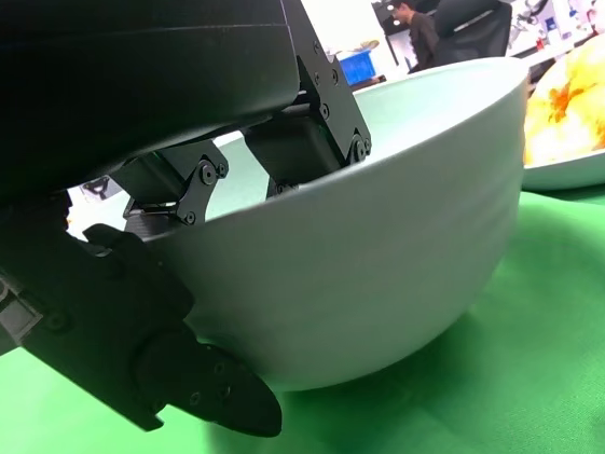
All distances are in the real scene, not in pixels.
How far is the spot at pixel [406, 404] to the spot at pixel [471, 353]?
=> roughly 3.3cm
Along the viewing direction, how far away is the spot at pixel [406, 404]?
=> roughly 15.0cm
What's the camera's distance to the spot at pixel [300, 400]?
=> roughly 18.1cm
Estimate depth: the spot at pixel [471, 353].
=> roughly 16.0cm
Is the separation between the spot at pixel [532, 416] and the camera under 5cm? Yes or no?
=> no
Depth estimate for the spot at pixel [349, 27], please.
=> roughly 147.5cm
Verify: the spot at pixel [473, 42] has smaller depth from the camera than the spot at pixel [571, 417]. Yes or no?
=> no
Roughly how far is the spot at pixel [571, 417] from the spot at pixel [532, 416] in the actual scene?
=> roughly 1.0cm
